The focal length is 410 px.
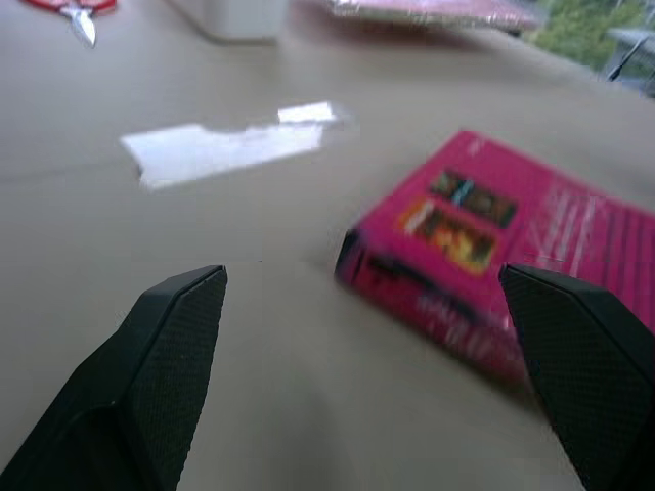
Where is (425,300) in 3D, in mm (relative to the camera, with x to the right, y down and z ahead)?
(38, 21, 158)

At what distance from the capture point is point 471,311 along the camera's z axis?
0.148m

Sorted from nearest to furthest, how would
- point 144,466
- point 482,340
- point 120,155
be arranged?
1. point 144,466
2. point 482,340
3. point 120,155

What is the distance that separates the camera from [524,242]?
0.180 meters

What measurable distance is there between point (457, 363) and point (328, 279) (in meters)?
0.062

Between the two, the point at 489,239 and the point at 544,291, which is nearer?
the point at 544,291

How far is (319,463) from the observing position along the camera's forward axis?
11.6cm

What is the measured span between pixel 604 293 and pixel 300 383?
0.092 metres

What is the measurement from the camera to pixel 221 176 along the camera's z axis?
21.8 centimetres

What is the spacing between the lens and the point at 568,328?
7.5 centimetres

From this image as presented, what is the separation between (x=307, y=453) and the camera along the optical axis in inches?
4.60

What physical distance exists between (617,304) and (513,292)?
0.092 feet

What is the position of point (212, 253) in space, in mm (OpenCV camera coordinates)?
(-49, 2, 173)

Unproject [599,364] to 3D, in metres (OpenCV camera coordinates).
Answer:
(0.044, 0.019, 0.064)

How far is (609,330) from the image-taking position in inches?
2.57

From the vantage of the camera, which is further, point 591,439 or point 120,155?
point 120,155

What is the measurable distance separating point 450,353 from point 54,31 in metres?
0.372

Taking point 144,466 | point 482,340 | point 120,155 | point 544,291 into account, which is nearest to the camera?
point 144,466

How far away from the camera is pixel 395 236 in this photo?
16.6 cm

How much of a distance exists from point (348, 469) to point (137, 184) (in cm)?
16.4

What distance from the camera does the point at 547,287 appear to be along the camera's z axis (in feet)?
0.275

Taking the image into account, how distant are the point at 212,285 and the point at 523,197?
17.5 centimetres
